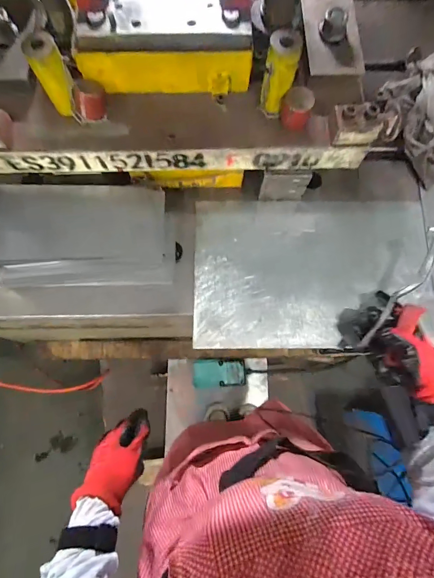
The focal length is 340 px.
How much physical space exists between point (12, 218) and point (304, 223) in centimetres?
48.0

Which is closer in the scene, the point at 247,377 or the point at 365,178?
the point at 365,178

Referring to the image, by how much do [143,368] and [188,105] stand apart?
1.053 m

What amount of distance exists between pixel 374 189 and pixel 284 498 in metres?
0.550

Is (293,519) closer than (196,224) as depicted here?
Yes

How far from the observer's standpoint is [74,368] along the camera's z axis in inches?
61.31

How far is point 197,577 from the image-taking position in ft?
0.665

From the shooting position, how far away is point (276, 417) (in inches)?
26.77

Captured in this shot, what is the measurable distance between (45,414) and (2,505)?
39.3 cm

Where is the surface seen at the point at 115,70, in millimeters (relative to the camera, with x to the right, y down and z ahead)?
(-140, -300, 465)

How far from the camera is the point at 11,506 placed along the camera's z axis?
4.753 feet

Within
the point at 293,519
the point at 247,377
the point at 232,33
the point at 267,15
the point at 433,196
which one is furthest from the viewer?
the point at 247,377

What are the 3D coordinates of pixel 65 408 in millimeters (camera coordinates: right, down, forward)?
(-687, 542, 1529)

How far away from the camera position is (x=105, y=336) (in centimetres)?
128.5

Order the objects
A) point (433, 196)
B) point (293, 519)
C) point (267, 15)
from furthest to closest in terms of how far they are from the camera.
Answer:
point (433, 196) > point (267, 15) > point (293, 519)

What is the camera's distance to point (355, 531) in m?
0.209

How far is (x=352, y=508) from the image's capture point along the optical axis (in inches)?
8.89

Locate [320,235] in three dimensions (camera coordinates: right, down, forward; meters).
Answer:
(0.186, -0.095, 0.604)

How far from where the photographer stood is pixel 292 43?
0.413m

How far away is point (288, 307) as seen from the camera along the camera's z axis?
0.569m

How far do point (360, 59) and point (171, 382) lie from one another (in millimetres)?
1180

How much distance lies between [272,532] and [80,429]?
1558mm

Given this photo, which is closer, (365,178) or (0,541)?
(365,178)
